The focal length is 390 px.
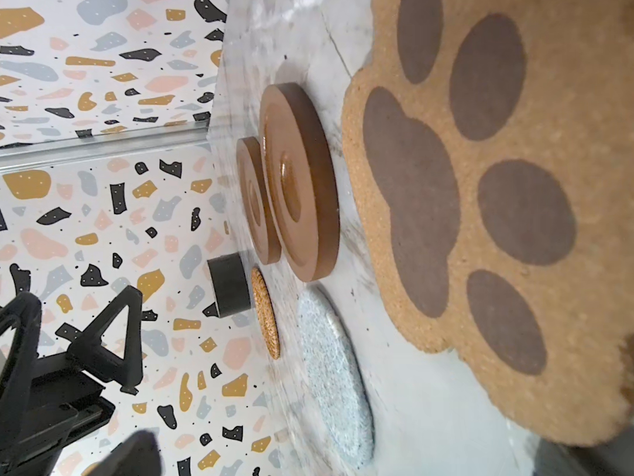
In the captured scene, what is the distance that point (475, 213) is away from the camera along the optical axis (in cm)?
9.0

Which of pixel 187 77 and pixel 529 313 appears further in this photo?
pixel 187 77

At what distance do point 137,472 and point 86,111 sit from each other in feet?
2.11

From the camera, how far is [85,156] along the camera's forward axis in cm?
73.1

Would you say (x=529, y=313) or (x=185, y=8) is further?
(x=185, y=8)

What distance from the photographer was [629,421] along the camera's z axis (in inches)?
2.72

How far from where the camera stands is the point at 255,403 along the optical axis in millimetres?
827

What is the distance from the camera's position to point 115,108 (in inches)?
24.71

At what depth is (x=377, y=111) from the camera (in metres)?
0.12

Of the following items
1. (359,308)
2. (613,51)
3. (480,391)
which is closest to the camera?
(613,51)

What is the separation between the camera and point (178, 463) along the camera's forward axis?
0.79m

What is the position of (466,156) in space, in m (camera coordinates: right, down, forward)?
(0.035, -0.018, 0.089)

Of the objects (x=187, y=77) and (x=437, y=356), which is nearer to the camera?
(x=437, y=356)

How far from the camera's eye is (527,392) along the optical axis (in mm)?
86

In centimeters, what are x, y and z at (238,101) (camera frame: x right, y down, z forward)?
(-7.4, -12.4, 38.5)

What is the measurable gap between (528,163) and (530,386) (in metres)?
0.05

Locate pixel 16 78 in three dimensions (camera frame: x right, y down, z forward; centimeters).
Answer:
(-34.7, -17.4, 48.2)

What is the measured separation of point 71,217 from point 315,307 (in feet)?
2.17

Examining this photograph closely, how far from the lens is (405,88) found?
0.348ft

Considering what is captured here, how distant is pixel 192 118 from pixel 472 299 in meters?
0.73

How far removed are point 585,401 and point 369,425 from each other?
0.15 m

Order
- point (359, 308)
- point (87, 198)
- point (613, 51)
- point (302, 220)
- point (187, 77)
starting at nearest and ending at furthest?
point (613, 51), point (359, 308), point (302, 220), point (187, 77), point (87, 198)

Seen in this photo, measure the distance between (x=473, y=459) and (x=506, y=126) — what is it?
10.2cm
